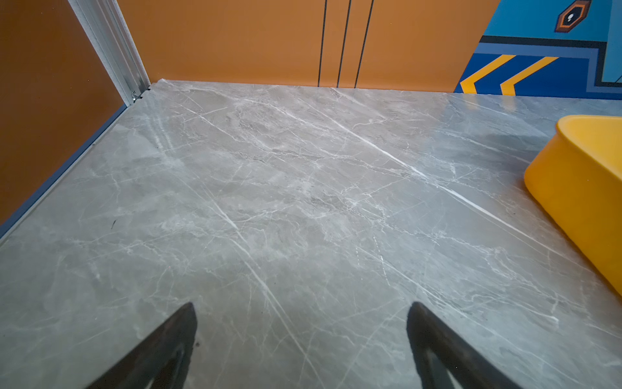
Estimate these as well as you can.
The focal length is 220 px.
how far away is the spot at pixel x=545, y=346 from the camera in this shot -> Estimated at 14.7 cm.
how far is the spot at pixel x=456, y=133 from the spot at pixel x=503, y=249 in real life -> 18.2 cm
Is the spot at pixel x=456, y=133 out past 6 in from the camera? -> Yes
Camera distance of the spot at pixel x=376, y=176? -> Looks like 24.9 cm.
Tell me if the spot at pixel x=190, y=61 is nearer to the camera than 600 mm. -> Yes
